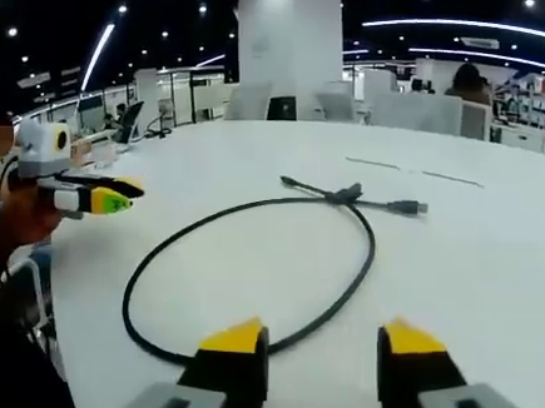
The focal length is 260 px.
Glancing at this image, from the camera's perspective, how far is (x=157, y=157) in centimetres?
82.1

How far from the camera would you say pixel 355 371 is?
0.126m

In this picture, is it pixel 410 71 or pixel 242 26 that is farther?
pixel 410 71

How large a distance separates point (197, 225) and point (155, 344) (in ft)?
0.588

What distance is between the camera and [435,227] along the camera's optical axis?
26.0cm

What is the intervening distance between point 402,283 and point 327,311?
72 millimetres

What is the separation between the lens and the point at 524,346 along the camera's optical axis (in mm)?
94

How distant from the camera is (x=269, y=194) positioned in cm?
40.3

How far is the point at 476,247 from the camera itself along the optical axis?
0.209 meters

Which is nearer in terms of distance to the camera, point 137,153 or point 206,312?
point 206,312

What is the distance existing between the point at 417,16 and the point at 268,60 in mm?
3228

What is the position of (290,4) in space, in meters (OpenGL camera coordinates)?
(0.089, 2.308, -2.410)

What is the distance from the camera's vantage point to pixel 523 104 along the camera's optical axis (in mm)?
3028

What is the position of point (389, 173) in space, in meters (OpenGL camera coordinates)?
(0.213, 0.057, -0.448)

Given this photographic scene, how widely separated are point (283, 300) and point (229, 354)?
11.3 centimetres

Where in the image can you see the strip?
(442, 177)

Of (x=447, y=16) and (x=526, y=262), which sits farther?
(x=447, y=16)

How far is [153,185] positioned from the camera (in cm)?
51.2
